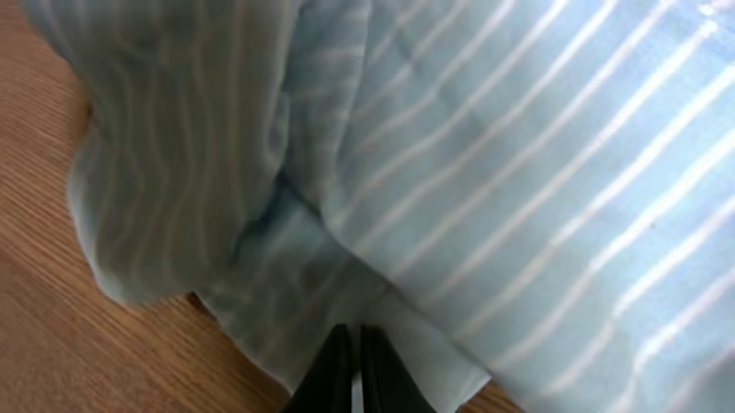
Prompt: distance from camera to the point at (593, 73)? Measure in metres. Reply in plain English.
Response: I'd say 0.094 metres.

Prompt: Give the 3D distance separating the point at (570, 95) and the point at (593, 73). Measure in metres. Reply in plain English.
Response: approx 0.007 metres

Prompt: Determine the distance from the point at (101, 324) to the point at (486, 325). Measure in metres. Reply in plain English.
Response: They're about 0.150 metres apart.

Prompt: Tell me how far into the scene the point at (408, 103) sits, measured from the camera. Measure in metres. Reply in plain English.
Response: It's roughly 0.108 metres from the lens.

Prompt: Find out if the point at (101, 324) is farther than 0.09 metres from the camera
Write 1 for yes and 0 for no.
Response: 1

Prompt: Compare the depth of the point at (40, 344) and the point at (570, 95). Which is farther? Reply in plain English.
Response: The more distant is the point at (40, 344).

